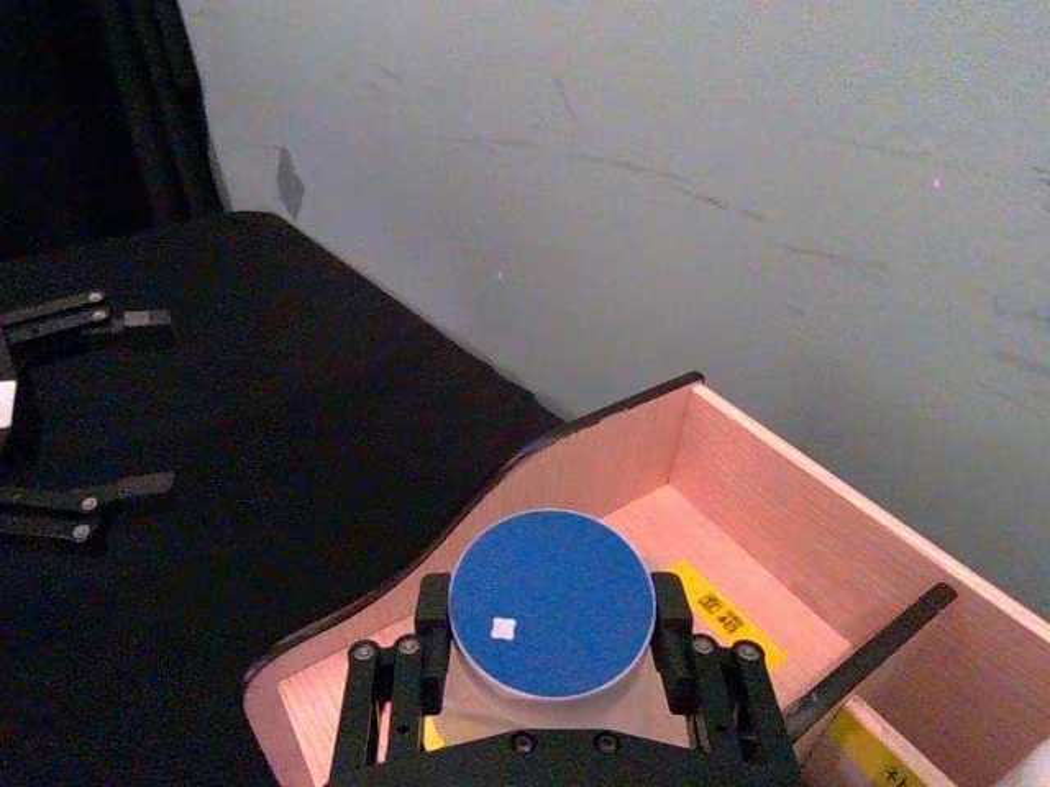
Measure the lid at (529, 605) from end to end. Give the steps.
True span ≈ 4.6 cm
Endpoints: (448, 605), (655, 605)
Span in the image = 655 - 448 = 207 px
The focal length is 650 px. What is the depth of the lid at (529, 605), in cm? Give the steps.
Distance from the camera = focal length · true span / span in the image = 650 · 4.6 / 207 = 14.4 cm
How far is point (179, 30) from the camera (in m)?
0.708
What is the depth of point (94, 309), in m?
0.265
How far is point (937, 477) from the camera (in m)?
0.266
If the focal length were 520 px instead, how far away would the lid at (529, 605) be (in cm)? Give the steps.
Distance from the camera = focal length · true span / span in the image = 520 · 4.6 / 207 = 11.6 cm
